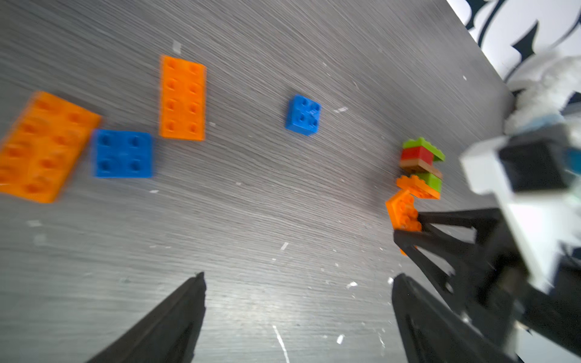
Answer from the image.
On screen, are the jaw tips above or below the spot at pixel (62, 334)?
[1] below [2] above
[2] above
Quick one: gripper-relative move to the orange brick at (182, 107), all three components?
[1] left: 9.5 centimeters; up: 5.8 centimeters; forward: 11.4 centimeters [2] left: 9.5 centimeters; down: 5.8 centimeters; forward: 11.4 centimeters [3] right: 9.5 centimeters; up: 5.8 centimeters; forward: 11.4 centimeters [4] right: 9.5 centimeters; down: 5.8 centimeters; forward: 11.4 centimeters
[1] left: 9.5 centimeters; up: 5.8 centimeters; forward: 11.4 centimeters
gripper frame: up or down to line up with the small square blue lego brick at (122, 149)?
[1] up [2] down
[1] up
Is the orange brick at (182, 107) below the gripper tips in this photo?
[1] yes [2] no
[2] no
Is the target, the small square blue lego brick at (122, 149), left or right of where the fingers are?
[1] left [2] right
[1] left
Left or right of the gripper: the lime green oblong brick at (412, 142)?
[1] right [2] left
[1] right
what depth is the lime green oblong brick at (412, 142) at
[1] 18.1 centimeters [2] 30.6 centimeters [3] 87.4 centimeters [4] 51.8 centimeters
[2] 30.6 centimeters
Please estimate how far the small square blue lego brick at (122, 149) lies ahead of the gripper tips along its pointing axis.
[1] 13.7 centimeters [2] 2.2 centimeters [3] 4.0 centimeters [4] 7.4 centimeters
[4] 7.4 centimeters
